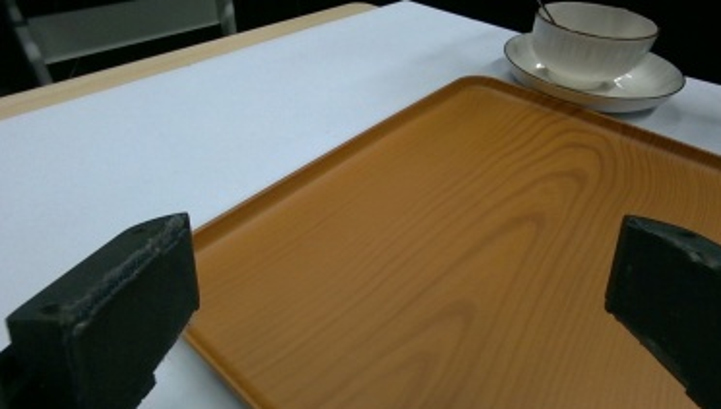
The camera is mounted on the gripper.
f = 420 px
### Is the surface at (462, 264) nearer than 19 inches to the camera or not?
yes

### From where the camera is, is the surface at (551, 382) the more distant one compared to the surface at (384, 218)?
no

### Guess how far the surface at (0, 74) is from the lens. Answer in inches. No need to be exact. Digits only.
65

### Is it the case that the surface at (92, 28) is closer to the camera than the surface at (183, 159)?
no

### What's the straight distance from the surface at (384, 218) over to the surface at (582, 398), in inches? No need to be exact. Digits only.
6

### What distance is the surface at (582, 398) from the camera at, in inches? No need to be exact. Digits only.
8

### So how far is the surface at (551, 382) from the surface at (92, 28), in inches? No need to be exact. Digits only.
70

